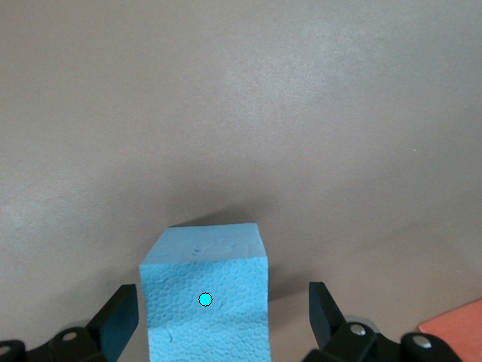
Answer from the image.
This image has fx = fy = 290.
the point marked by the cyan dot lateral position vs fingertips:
Left: 7 millimetres
